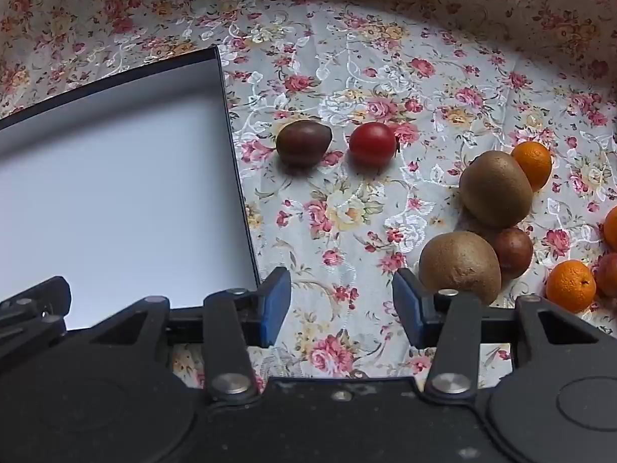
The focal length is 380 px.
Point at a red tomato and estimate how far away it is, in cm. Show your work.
Location: (372, 144)
Edges: (349, 147), (397, 147)
Size in pixels = 397 - 349 = 48 px
Actual size ≈ 3.6 cm
Distance = focal length * actual size / size in pixels = 380 * 3.6 / 48 = 28.5 cm
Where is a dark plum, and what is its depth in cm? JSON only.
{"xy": [303, 143], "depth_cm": 27.5}
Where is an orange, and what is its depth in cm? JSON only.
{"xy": [532, 163], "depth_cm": 26.4}
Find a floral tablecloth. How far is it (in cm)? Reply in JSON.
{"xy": [364, 20], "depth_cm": 39.2}
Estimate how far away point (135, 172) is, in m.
0.274
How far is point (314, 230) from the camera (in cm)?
26.4
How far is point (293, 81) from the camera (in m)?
0.338
